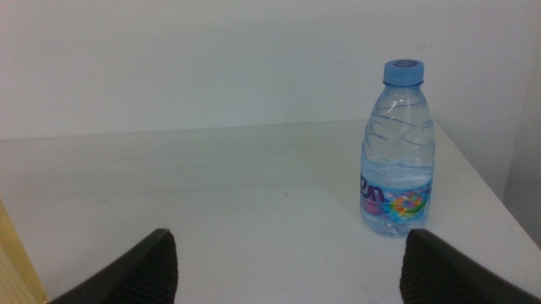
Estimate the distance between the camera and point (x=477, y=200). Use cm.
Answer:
The depth at point (x=477, y=200) is 42.7 cm.
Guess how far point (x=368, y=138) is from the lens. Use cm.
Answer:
The estimated depth of point (x=368, y=138) from the camera is 35.4 cm.
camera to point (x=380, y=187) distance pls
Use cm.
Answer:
From the lens, point (x=380, y=187) is about 35.3 cm away.
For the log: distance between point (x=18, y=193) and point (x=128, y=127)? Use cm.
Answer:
The actual distance between point (x=18, y=193) and point (x=128, y=127) is close to 20.7 cm.
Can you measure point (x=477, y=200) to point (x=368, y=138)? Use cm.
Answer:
The actual distance between point (x=477, y=200) and point (x=368, y=138) is close to 17.0 cm.
